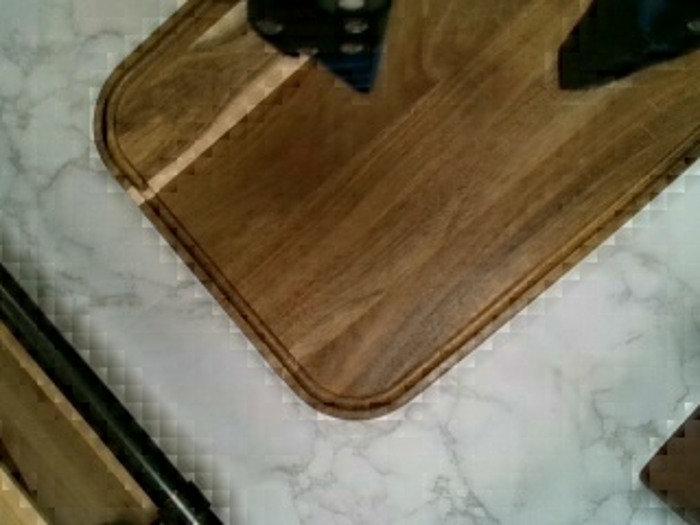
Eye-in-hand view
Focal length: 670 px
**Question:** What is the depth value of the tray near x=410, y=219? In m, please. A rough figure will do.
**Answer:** The tray near x=410, y=219 sits about 0.45m away.

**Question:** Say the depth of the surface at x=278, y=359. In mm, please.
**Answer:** Close to 456mm.

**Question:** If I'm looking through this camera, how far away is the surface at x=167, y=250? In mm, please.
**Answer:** It's about 481mm away.

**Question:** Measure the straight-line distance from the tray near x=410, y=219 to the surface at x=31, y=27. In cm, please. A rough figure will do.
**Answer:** Roughly 32cm in a straight line.

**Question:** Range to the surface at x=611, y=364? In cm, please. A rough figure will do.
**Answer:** About 45cm from the camera.

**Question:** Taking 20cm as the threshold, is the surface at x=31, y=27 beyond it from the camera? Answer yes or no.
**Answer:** Yes

